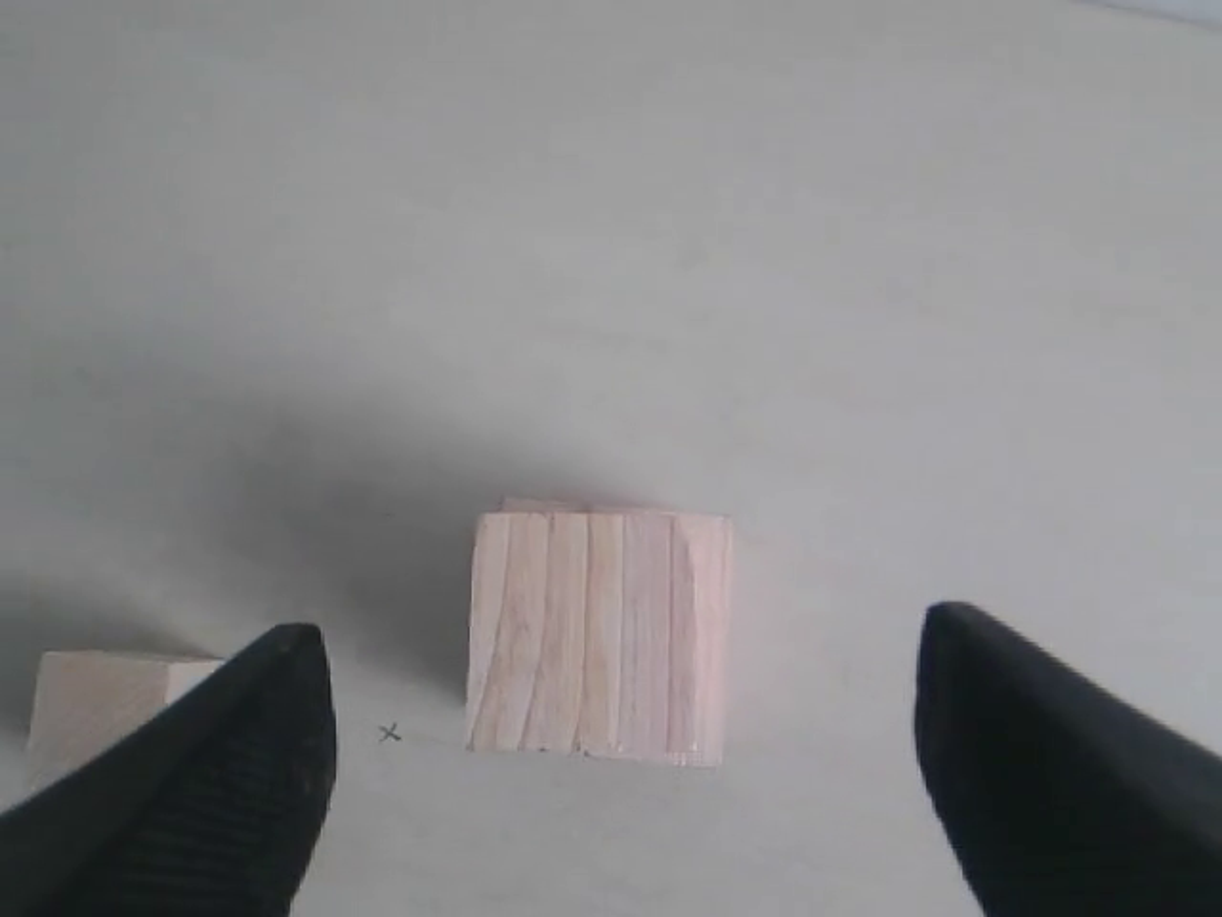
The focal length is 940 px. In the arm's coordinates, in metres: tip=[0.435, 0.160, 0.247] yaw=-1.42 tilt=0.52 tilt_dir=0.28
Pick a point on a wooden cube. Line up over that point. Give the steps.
Wooden cube: at (600, 606)
Spot straight below the gripper: (638, 630)
Error right in the image ≈ -0.010 m
Error up in the image ≈ 0.006 m
Image right, in the arm's axes = (cos(yaw), sin(yaw)) = (cos(-1.42), sin(-1.42)) = (0.150, -0.989)
Image up, in the arm's axes = (-sin(yaw), cos(yaw)) = (0.989, 0.150)
Move = error right · image right + error up · image up = -0.010 · (0.150, -0.989) + 0.006 · (0.989, 0.150) = (0.004, 0.011) m
Target = tip + move = (0.435, 0.160) + (0.004, 0.011) = (0.439, 0.171) m
Distance to move = √(0.004² + 0.011²) = 0.012 m
Lined up before the move (within 0.02 m)? 0.012 < 0.02, so yes
